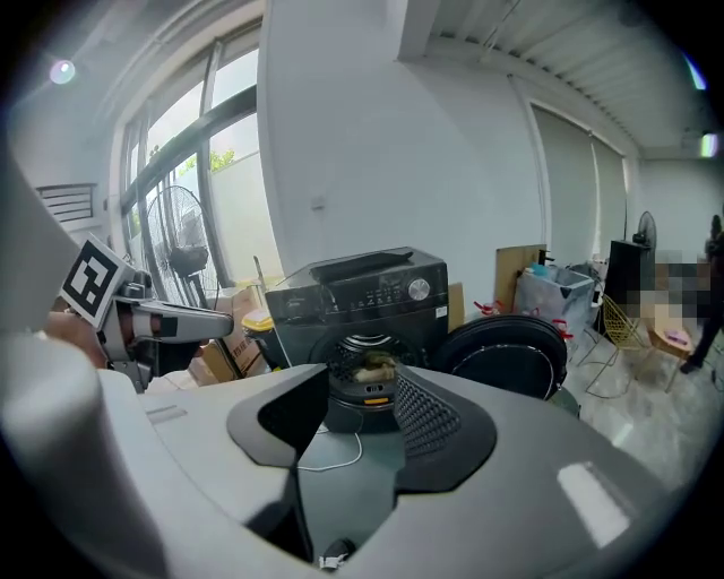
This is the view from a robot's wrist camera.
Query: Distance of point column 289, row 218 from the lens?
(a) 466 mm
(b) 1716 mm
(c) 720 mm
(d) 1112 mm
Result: d
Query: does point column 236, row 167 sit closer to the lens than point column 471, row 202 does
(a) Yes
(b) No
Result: b
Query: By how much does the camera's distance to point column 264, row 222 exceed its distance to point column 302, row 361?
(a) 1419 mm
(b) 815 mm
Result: b
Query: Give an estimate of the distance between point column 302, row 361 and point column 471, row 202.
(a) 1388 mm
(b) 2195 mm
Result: a
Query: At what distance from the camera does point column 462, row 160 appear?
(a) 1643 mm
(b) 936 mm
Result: b
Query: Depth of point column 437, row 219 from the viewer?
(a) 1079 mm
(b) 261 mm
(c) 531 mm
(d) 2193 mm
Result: a
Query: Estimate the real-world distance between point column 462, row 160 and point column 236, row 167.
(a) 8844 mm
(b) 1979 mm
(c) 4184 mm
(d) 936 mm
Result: b
